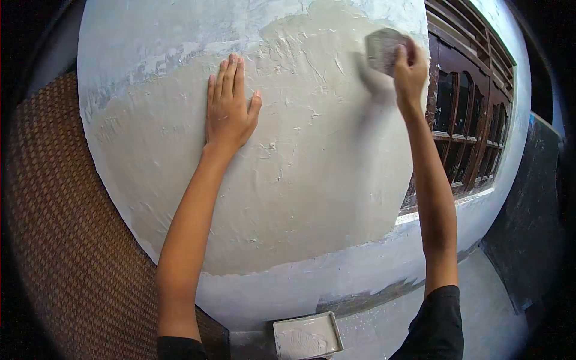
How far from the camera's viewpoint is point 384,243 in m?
0.62

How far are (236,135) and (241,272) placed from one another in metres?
0.51

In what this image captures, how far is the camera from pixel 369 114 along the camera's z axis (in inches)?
13.61

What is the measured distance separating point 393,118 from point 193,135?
43.7cm

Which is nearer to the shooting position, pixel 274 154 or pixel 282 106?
pixel 282 106

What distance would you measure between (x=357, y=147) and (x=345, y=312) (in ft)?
4.47

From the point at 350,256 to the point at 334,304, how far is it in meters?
0.57

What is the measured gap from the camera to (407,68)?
0.21m

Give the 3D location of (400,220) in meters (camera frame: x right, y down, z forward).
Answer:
(0.414, 0.133, 0.580)

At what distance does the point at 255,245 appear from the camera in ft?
1.69

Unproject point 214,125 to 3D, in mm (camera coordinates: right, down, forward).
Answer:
(-120, -96, 275)

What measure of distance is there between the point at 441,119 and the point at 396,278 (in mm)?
939

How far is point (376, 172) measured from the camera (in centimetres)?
43.1

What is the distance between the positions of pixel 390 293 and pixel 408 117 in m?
1.38

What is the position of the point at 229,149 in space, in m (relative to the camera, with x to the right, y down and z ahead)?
(-0.093, -0.057, 0.280)

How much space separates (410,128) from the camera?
0.833 ft

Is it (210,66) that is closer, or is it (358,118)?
(210,66)

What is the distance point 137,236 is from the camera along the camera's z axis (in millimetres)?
435

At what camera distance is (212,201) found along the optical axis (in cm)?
27.1

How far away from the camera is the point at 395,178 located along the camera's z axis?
444mm
